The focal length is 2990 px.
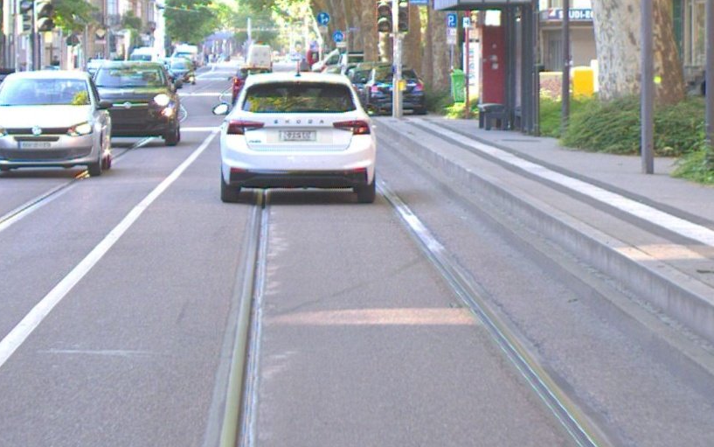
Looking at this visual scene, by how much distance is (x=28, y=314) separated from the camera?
59.5 feet

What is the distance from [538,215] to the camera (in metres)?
26.7

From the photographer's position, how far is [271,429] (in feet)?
42.2

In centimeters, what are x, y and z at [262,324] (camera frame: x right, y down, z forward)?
(-56, 60, 1776)

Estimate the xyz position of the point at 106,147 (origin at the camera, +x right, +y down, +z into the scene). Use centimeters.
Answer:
(-345, -104, 4116)

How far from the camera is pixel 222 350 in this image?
16110mm

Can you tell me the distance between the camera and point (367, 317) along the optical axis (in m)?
18.3

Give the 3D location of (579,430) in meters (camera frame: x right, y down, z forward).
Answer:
(0.94, 0.86, 12.66)

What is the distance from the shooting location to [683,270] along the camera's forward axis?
17261mm

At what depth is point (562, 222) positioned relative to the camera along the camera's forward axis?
2448 cm

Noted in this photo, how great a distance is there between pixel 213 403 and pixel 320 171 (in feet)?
60.1

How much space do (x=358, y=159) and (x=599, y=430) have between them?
19.1 meters

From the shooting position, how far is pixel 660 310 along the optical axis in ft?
54.9

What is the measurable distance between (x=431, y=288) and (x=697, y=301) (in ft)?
15.4

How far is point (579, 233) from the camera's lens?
75.3 ft
